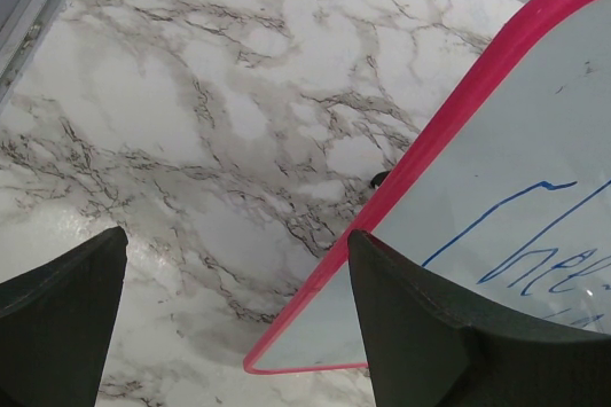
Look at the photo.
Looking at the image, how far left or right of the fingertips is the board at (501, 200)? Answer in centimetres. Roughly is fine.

Right by 9 cm

